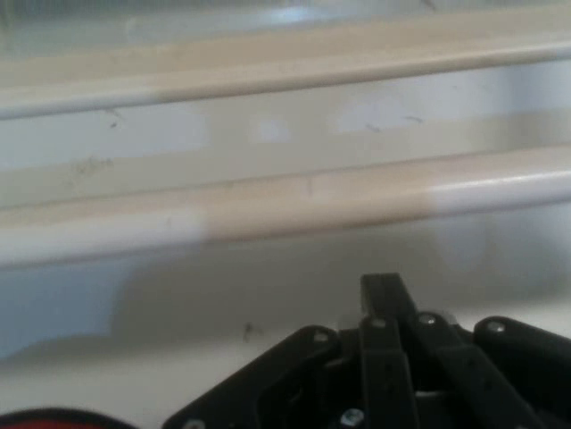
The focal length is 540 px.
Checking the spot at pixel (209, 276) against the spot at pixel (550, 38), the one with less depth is the spot at pixel (550, 38).
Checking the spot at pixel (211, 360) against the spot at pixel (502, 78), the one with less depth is the spot at pixel (211, 360).
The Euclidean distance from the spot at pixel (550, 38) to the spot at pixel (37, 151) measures 27.9 cm.
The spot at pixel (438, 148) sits 32.7 cm from the camera.
